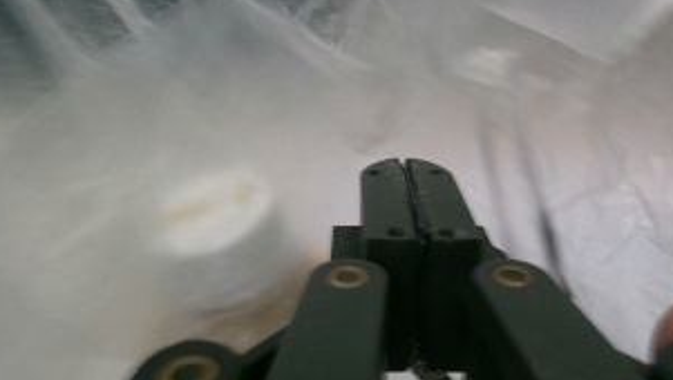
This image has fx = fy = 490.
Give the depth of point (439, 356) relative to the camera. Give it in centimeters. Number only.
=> 7.7
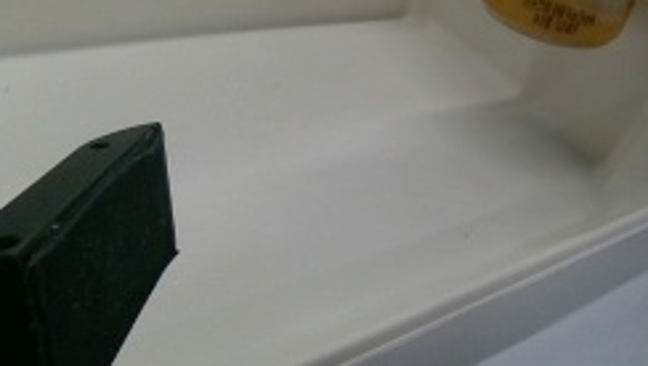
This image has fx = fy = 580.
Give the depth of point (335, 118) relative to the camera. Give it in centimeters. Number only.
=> 25.7
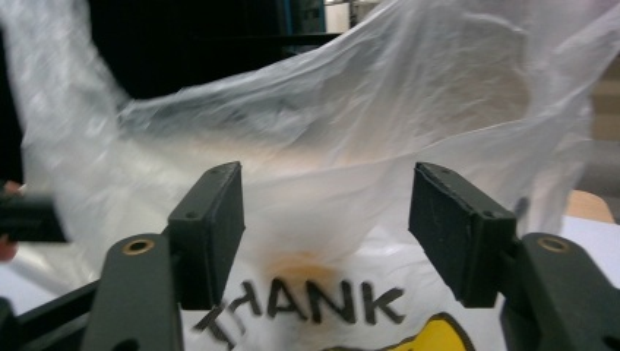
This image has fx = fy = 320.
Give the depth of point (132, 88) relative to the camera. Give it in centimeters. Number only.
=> 128.4
